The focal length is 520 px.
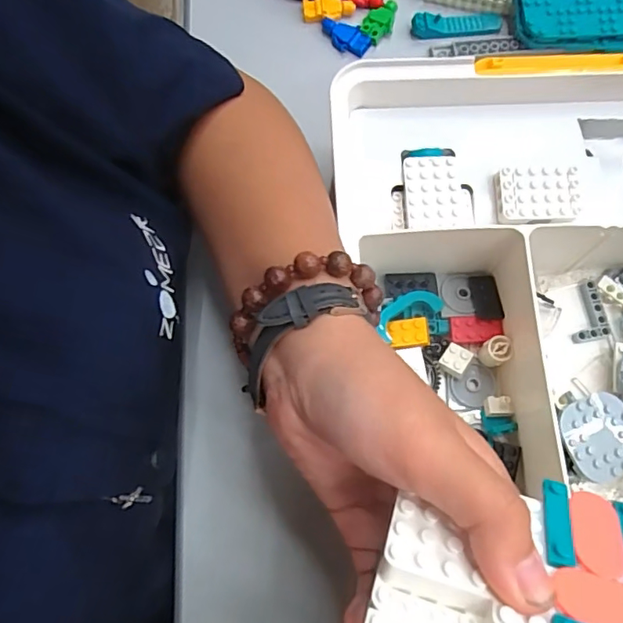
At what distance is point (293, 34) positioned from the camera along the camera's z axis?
42.6 cm

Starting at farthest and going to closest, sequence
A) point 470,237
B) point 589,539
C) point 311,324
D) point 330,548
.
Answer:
point 330,548 → point 470,237 → point 311,324 → point 589,539

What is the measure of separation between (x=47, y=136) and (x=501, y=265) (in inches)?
9.68

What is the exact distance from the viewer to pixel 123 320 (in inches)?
9.15

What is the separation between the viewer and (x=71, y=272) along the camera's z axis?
8.39 inches

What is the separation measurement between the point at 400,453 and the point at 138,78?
207 millimetres

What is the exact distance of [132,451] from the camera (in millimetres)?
240

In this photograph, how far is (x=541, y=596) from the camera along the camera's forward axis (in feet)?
0.421

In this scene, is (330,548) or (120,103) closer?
(120,103)

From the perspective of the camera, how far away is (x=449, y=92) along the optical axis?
30.9 cm

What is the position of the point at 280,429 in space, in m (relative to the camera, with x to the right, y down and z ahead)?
(-0.010, 0.044, 0.191)

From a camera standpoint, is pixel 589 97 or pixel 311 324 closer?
pixel 311 324

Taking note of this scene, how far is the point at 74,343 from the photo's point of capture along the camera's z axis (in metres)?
0.214

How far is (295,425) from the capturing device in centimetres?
18.5

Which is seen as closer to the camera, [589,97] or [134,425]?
[134,425]

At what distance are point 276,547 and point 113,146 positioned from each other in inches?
9.20

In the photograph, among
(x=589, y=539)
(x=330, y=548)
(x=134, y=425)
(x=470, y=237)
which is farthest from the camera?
(x=330, y=548)

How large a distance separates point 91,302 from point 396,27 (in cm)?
33.2

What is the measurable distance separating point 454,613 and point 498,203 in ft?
0.711

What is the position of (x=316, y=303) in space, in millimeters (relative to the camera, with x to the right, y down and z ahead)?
(3, -3, 188)

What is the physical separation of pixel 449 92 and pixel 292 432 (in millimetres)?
232

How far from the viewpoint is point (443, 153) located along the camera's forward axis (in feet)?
0.967

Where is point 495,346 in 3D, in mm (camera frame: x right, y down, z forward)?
(110, 21, 293)
